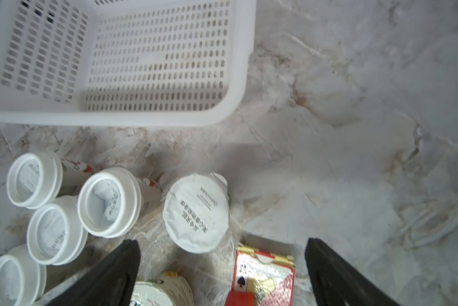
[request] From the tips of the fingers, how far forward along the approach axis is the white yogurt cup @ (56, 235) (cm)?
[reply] 8.3 centimeters.
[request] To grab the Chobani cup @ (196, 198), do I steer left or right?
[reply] Left.
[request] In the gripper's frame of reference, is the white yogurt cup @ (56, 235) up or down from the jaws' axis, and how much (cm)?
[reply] Down: 9.6 centimeters.
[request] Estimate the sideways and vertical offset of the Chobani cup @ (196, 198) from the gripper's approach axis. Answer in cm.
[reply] Left: 2.9 centimeters; down: 3.8 centimeters.
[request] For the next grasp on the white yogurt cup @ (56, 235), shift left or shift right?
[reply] Left.
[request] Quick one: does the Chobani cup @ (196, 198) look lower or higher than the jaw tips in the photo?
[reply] Higher.
